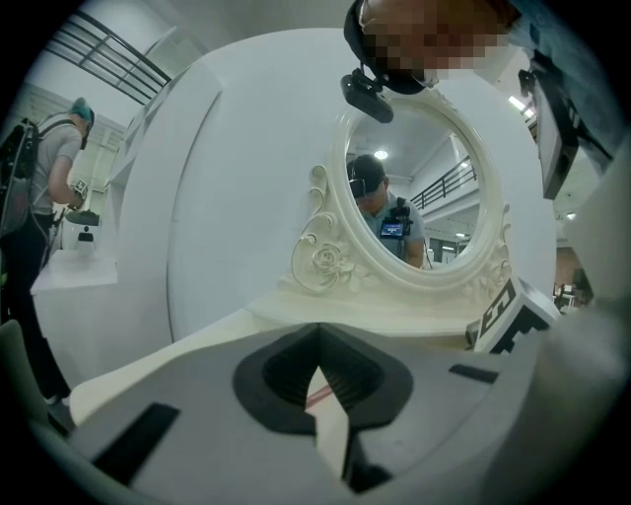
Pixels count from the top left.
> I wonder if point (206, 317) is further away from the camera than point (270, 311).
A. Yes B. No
A. Yes
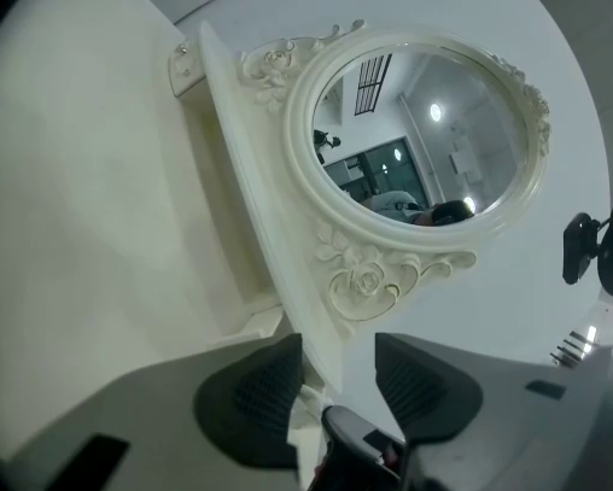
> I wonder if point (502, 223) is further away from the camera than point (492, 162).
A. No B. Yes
A. No
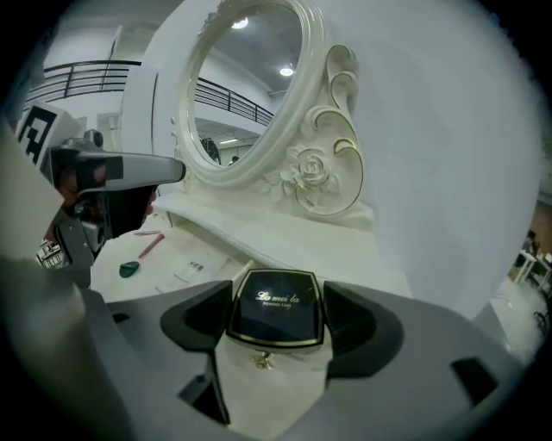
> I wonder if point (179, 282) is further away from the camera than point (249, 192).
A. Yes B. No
B. No
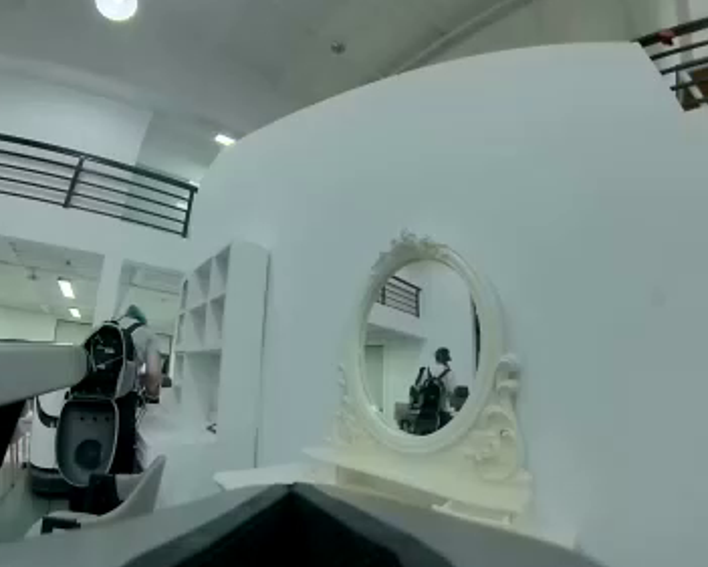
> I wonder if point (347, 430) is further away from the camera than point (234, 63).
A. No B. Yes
A. No
